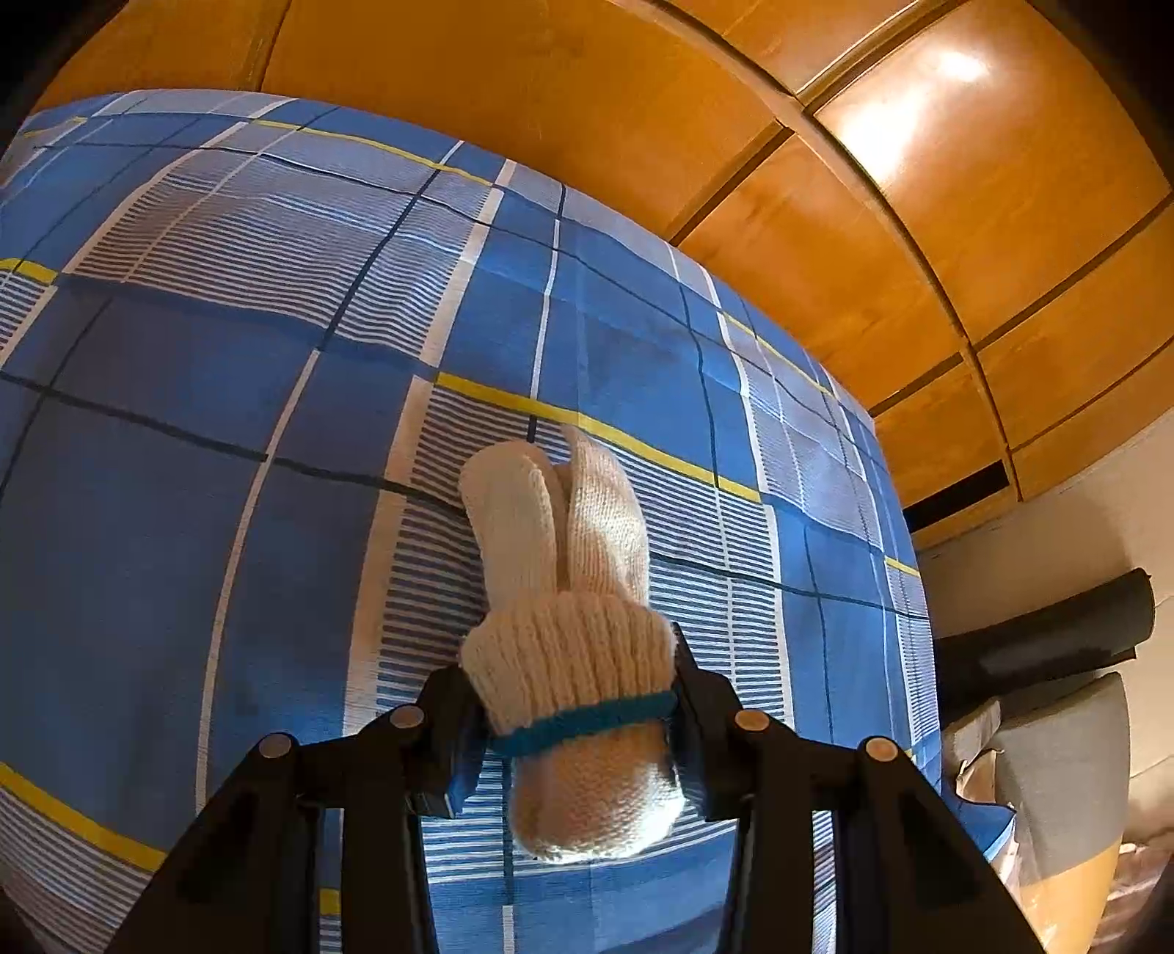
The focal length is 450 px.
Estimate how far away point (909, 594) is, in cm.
31.4
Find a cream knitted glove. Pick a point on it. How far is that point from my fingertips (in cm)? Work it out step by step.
Where the fingertips would meet: at (580, 635), depth: about 12.9 cm
Cream knitted glove: at (569, 637), depth: about 8.8 cm
Ahead = object depth - fingertip depth = 8.8 - 12.9 = -4.1 cm
Right of the fingertips: about -0.3 cm
Down from the fingertips: about -1.1 cm
Distance = sqrt(ahead^2 + right^2 + down^2) = sqrt((-4.1)^2 + (-0.3)^2 + (-1.1)^2) = 4.3 cm
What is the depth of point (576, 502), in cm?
10.8
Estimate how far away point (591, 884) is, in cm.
9.7
